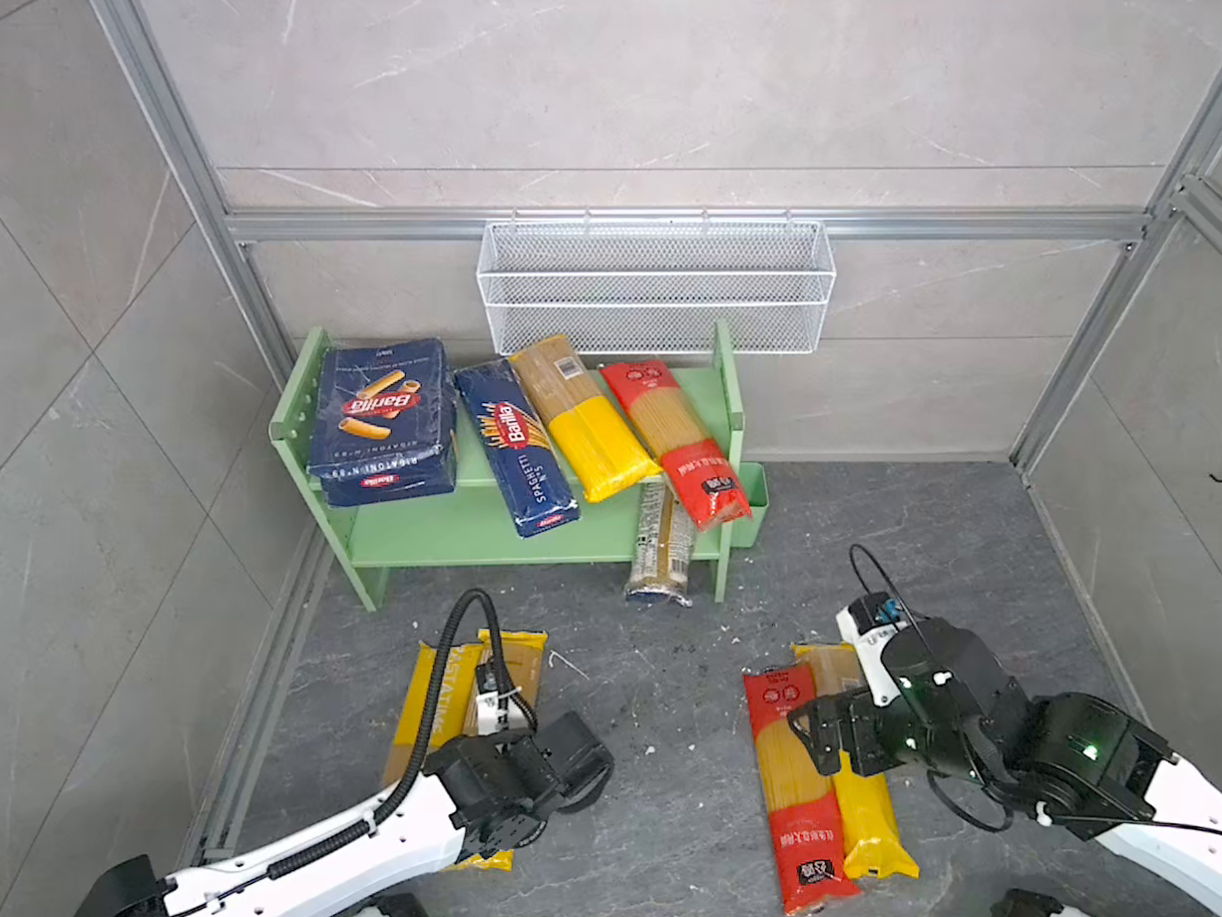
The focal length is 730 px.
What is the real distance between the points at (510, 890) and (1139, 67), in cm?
115.8
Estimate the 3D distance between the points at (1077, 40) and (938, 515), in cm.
63.3
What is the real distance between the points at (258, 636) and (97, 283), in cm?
52.5
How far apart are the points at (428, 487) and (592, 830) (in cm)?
43.9
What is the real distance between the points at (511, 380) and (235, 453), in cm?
41.9
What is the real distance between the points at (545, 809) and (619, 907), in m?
0.256
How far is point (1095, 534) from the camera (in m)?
1.109
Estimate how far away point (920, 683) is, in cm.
51.7
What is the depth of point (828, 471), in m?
1.213
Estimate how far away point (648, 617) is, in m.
1.041
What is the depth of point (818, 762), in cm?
62.6
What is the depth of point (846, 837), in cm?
81.8
